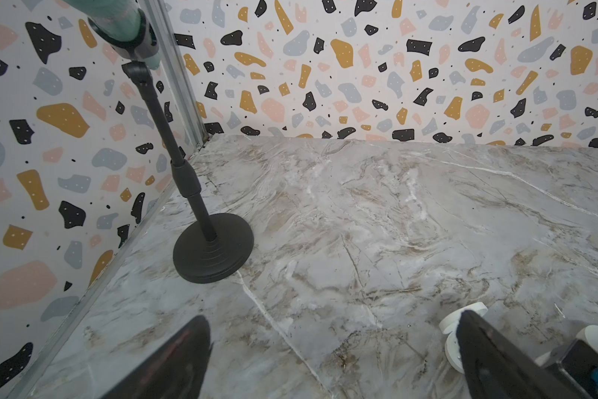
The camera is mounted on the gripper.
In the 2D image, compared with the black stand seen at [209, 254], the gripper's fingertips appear lower.
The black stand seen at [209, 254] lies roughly 32.3 centimeters from the fingertips.
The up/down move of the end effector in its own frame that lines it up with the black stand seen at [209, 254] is 15.6 centimeters down.
